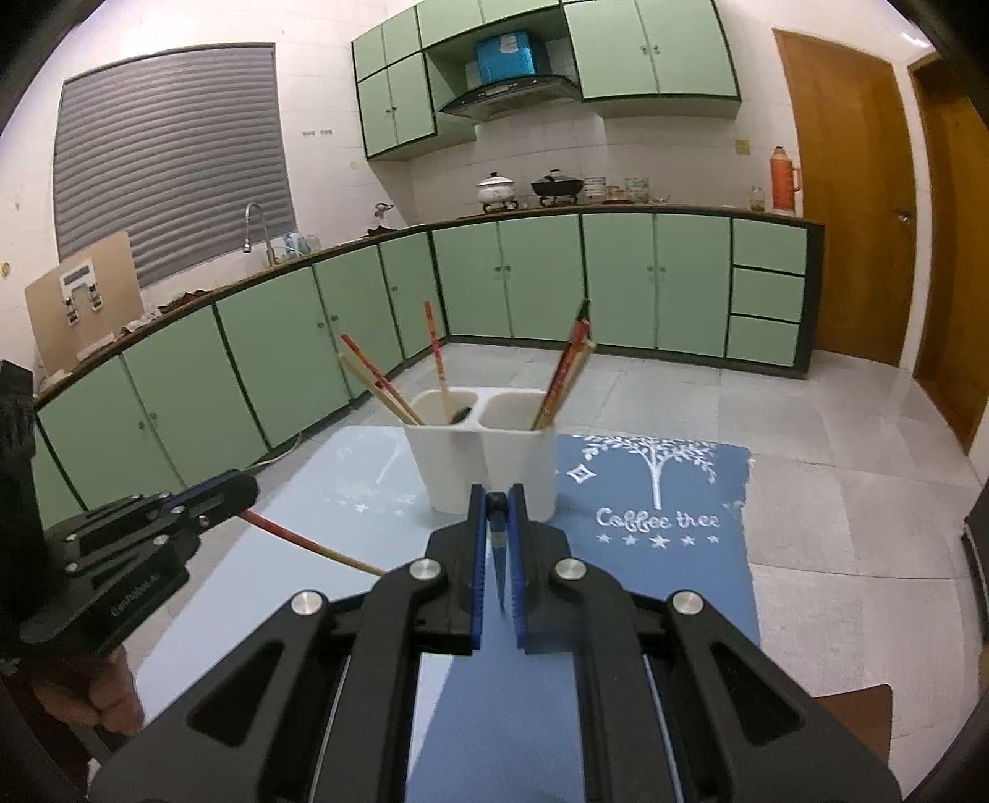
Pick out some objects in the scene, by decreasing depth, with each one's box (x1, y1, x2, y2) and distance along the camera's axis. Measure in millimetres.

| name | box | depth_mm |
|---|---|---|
| green cabinet | [433, 222, 511, 337] | 2086 |
| green cabinet | [379, 233, 446, 358] | 2006 |
| green cabinet | [497, 215, 584, 340] | 1856 |
| black cooking pot | [531, 169, 584, 198] | 1774 |
| green cabinet | [315, 245, 402, 397] | 1698 |
| green cabinet | [583, 213, 656, 348] | 1630 |
| black range hood | [440, 74, 581, 122] | 1569 |
| green cabinet | [655, 214, 731, 357] | 1454 |
| green cabinet | [217, 268, 349, 445] | 1399 |
| green cabinet | [122, 306, 266, 486] | 1059 |

